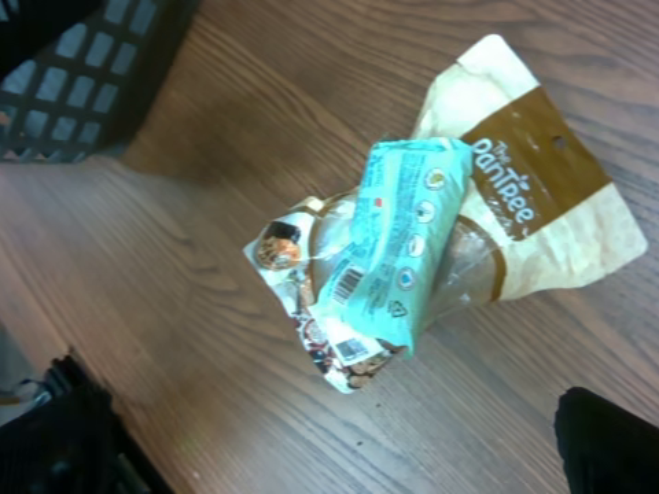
(1) Which side would I find the teal packet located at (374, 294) on relative to my fingers, left or right?
Solution: Right, judging by the image.
(2) what correction lines the end effector up with the grey slatted basket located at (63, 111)? horizontal and vertical
Solution: Correction is 224mm to the left and 22mm up.
(3) What's the camera depth reading for the grey slatted basket?
Solution: Around 349mm.
(4) Moving forward 100mm along where it's aimed, does the hand stay short of the teal packet? Yes or no?
Solution: yes
(5) Which side of the fingers is the barcode located at (350, 279) on, and how far over?
Solution: Estimate: 3mm to the right.
(6) The barcode located at (350, 279) is how far from the camera?
Solution: Looks like 282mm.
